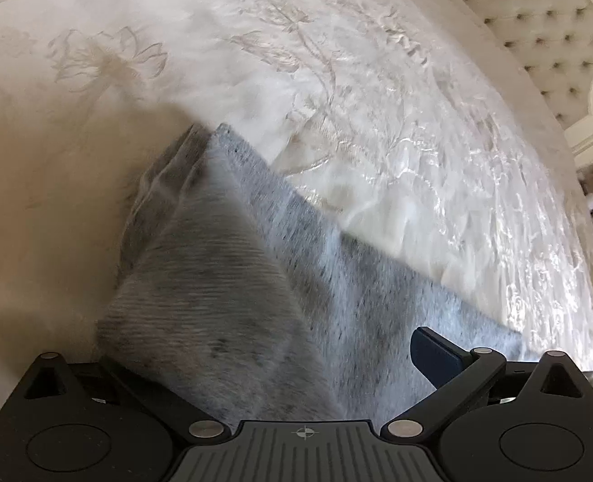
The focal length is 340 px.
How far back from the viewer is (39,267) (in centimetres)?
9.7

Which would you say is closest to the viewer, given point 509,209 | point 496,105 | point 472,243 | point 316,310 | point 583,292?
point 316,310

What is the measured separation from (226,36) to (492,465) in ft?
0.834

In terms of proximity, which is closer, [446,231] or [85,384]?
[85,384]

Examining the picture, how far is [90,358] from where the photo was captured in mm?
97

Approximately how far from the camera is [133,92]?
14.3 cm

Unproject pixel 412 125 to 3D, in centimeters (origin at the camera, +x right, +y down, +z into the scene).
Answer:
(11.1, -11.2, 29.9)

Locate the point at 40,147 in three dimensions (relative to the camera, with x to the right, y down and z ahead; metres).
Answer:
(-0.110, -0.041, 0.110)

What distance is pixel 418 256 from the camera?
0.713 feet

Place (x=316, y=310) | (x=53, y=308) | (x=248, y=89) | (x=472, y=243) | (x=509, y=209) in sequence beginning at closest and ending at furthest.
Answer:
1. (x=53, y=308)
2. (x=316, y=310)
3. (x=248, y=89)
4. (x=472, y=243)
5. (x=509, y=209)

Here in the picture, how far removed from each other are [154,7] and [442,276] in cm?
27.9

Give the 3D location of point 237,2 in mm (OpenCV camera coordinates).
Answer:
(-51, -199, 225)

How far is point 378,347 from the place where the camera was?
6.37 inches

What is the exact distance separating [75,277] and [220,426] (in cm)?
8.2

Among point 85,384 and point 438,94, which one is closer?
point 85,384

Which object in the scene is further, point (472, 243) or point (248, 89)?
point (472, 243)

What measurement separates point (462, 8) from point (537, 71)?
1.578ft

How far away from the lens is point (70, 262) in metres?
0.105

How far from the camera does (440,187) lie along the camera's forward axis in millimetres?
280

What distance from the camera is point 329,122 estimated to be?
0.725ft

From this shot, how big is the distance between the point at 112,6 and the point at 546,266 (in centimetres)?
58.8

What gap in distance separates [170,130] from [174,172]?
0.035 m

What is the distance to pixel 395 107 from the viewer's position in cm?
29.4
